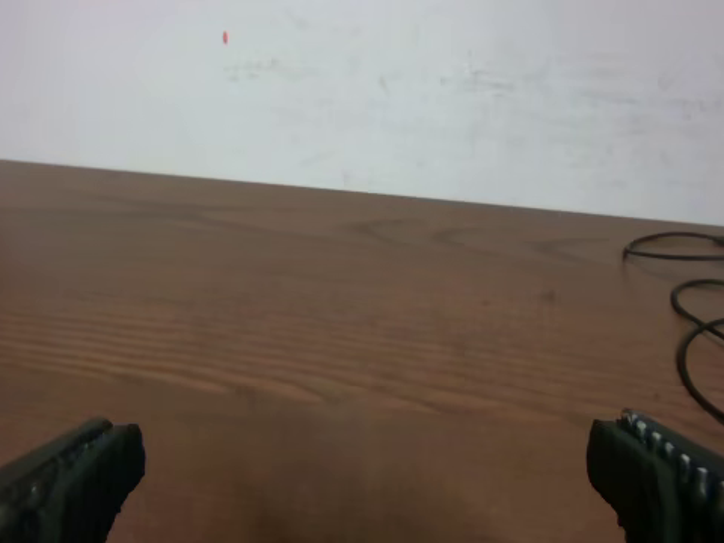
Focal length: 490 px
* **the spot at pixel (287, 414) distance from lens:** 0.311 metres
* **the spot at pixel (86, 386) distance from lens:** 0.321 metres
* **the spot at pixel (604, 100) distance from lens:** 0.540 metres
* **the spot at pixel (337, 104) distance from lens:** 0.562 metres
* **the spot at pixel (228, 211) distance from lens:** 0.548 metres
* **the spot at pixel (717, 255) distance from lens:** 0.522 metres
